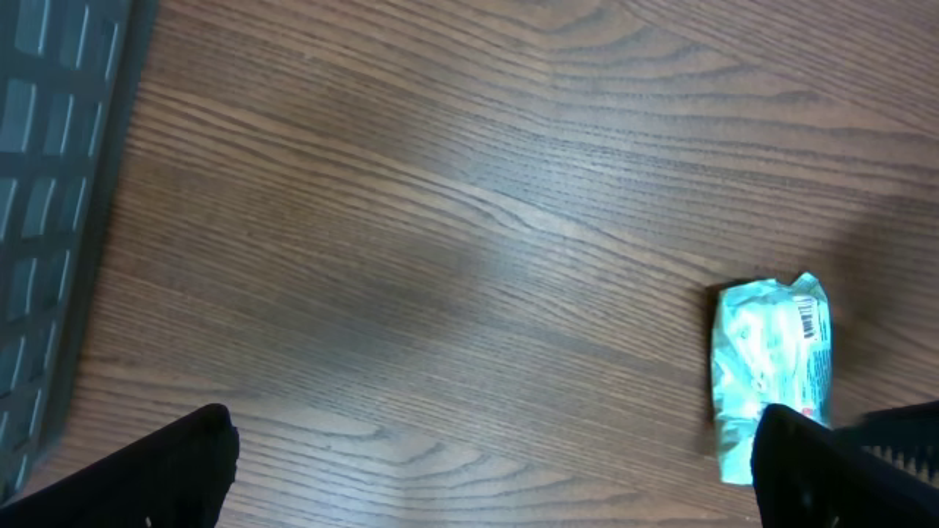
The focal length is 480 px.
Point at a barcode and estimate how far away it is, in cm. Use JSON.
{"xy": [803, 301], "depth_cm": 29.1}
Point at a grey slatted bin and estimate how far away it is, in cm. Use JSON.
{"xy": [74, 41], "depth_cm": 18.9}
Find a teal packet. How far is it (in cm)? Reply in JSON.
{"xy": [771, 343], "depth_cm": 29.1}
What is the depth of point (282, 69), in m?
0.267
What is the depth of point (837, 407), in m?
0.328
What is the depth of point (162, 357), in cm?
28.6
